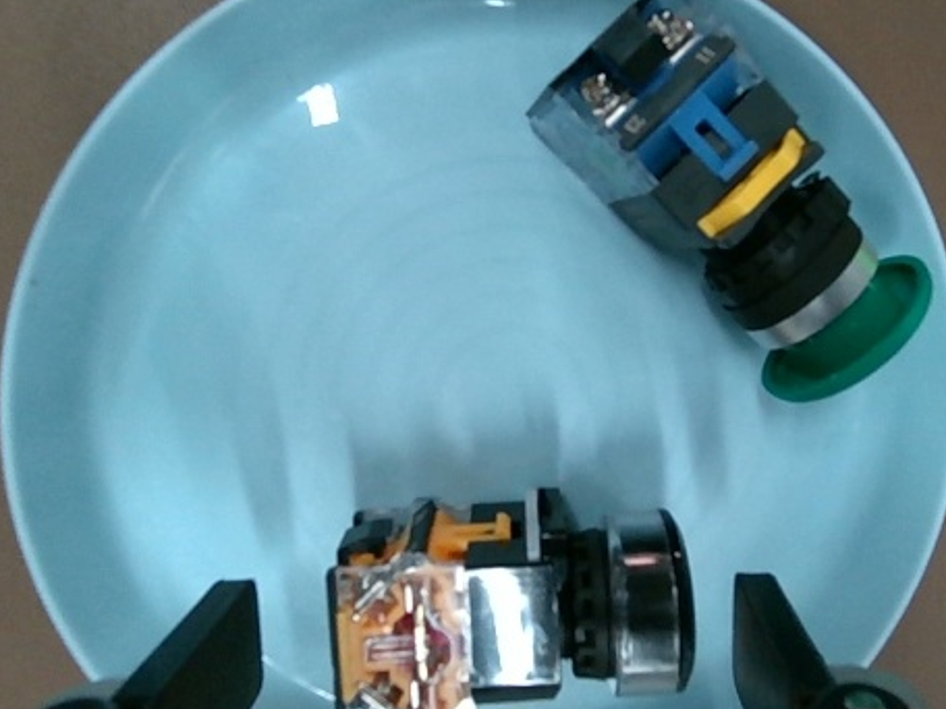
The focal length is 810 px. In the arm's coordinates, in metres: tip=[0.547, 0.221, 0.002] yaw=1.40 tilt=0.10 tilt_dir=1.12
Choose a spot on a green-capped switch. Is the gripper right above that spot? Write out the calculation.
Green-capped switch: pixel (712, 210)
Going straight down, the gripper lands at: (501, 594)
Error right in the picture: about 0.038 m
Error up in the picture: about 0.078 m
Picture right, in the arm's axes = (cos(yaw), sin(yaw)) = (cos(1.40), sin(1.40)) = (0.170, 0.985)
Picture up, in the arm's axes = (-sin(yaw), cos(yaw)) = (-0.985, 0.170)
Move = error right * picture right + error up * picture up = 0.038 * (0.170, 0.985) + 0.078 * (-0.985, 0.170) = (-0.070, 0.051) m
New position = tip + move = (0.547, 0.221) + (-0.070, 0.051) = (0.477, 0.272) m
Distance to move = sqrt((-0.070)^2 + 0.051^2) = 0.087 m
Lined up (within 0.02 m)? 0.087 >= 0.02, so no
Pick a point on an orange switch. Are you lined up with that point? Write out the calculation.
Orange switch: pixel (505, 616)
Going straight down, the gripper lands at: (501, 594)
Error right in the picture: about 0.000 m
Error up in the picture: about 0.004 m
Picture right, in the arm's axes = (cos(yaw), sin(yaw)) = (cos(1.40), sin(1.40)) = (0.170, 0.985)
Picture up, in the arm's axes = (-sin(yaw), cos(yaw)) = (-0.985, 0.170)
Move = error right * picture right + error up * picture up = 0.000 * (0.170, 0.985) + 0.004 * (-0.985, 0.170) = (-0.004, 0.001) m
New position = tip + move = (0.547, 0.221) + (-0.004, 0.001) = (0.543, 0.222) m
Distance to move = sqrt((-0.004)^2 + 0.001^2) = 0.004 m
Lined up (within 0.02 m)? 0.004 < 0.02, so yes
